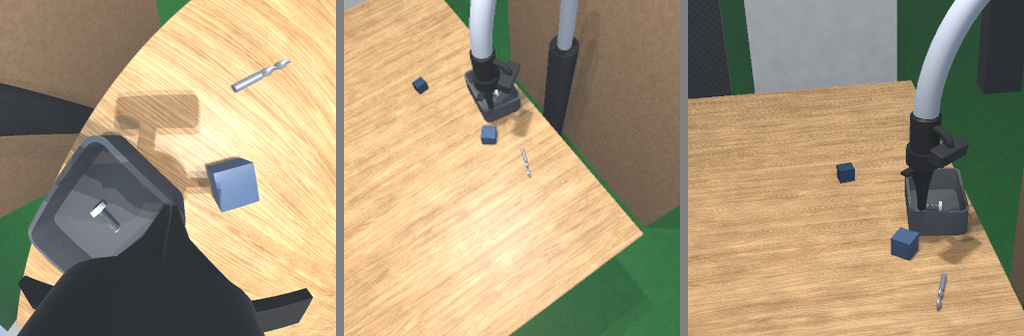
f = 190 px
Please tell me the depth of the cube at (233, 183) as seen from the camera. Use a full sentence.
Seen from the camera, the cube at (233, 183) lies at a depth of 0.154 m.
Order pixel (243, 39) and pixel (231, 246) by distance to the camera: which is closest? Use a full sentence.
Out of pixel (243, 39) and pixel (231, 246), closest to the camera is pixel (243, 39).
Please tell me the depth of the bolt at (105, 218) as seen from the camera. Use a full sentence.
Looking through the camera, the bolt at (105, 218) is about 0.190 m away.
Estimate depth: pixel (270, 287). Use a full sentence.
In camera coordinates, pixel (270, 287) has a depth of 0.216 m.
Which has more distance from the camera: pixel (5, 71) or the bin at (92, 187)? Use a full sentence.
Given the bin at (92, 187) and pixel (5, 71), the farther one from the lens is pixel (5, 71).
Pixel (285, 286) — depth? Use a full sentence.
The range from the camera to pixel (285, 286) is 0.215 m.
